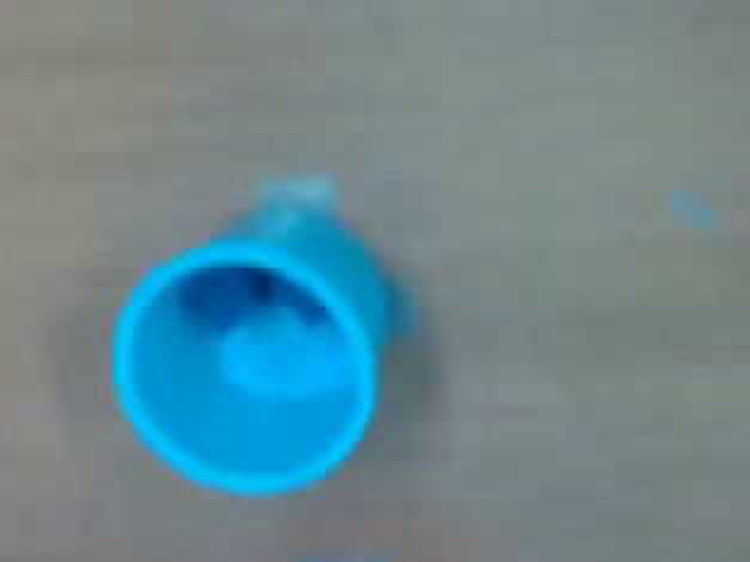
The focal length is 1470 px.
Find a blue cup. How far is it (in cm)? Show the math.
Location: (249, 343)
Edge pixels: (139, 430), (389, 285)
Size in the image = sqrt((389 - 139)**2 + (430 - 285)**2) = 289 px
Real size ~ 11.2 cm
Depth = focal length * real size / size in the image = 1470 * 11.2 / 289 = 57.0 cm
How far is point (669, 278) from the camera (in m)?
0.603
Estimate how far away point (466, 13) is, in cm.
57.2
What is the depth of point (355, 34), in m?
0.578
